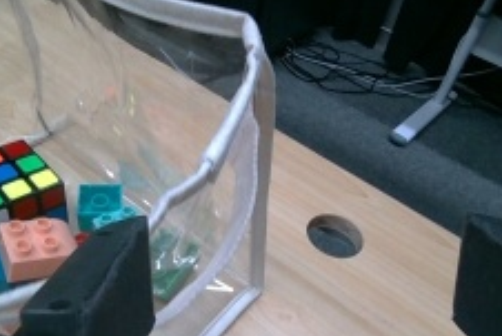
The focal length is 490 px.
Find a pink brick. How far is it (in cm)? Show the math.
Position in the image: (38, 245)
Edge pixels: (2, 255), (73, 240)
Span in the image = √((73 - 2)² + (255 - 240)²) = 73 px
Actual span ≈ 4.2 cm
Depth = focal length · actual span / span in the image = 490 · 4.2 / 73 = 28.2 cm
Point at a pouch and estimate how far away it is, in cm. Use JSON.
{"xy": [238, 112], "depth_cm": 16.3}
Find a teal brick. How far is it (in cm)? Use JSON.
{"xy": [103, 205], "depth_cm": 35.8}
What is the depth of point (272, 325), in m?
0.342
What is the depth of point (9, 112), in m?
0.437
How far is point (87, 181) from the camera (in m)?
0.401
